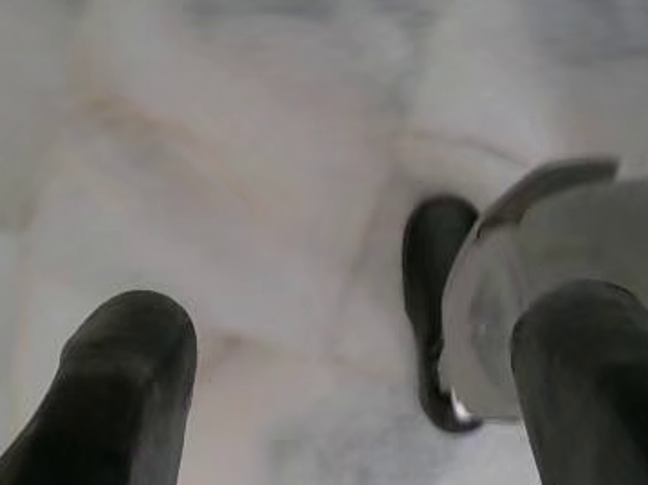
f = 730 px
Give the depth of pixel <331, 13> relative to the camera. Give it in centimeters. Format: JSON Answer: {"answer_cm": 56.6}
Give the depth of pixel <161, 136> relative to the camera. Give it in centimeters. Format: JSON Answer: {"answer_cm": 57.9}
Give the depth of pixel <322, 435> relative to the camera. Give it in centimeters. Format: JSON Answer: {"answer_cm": 60.2}
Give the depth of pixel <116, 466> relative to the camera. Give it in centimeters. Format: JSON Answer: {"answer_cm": 6.4}
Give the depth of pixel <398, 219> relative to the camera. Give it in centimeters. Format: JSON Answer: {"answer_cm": 58.4}
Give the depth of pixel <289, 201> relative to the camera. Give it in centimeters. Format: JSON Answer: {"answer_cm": 58.4}
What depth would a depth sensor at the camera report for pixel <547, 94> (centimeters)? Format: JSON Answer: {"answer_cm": 57.2}
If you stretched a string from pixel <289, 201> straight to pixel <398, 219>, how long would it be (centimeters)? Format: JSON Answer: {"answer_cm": 8.7}
